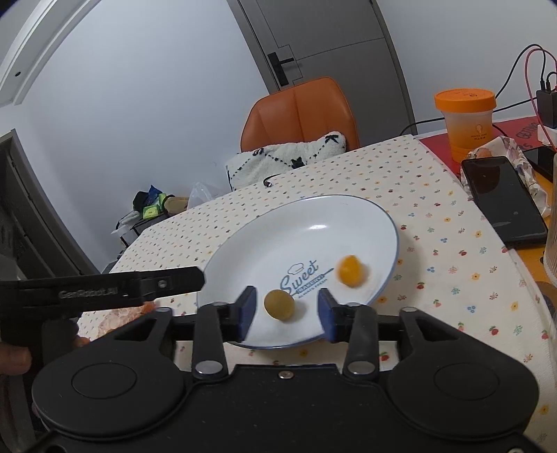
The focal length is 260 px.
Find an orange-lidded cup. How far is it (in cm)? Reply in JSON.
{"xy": [464, 118], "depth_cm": 27.7}
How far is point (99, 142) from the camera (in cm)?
170.1
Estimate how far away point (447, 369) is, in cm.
4.9
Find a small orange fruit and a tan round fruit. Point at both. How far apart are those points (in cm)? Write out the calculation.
Small orange fruit: pixel (349, 275), depth ≈ 22.3 cm
Tan round fruit: pixel (279, 304), depth ≈ 22.1 cm
Gap across the image ≈ 6.7 cm
Depth gap = 22.3 - 22.1 = 0.2 cm
Total distance = √(gap across the image² + depth gap²) = √(6.7² + 0.2²) = 6.7 cm
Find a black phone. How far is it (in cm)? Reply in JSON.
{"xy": [501, 199], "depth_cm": 21.4}
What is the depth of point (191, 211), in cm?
59.8
